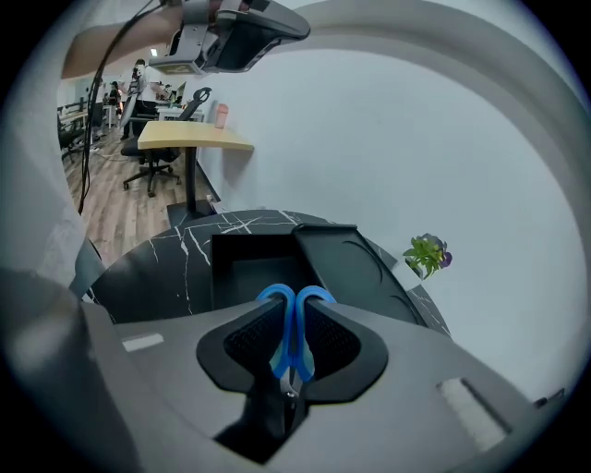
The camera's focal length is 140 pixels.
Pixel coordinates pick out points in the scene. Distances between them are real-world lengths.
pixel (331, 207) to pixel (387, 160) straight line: 28 cm.
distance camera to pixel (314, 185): 60 cm.
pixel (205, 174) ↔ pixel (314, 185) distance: 168 cm.
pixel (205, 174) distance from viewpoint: 156 cm.
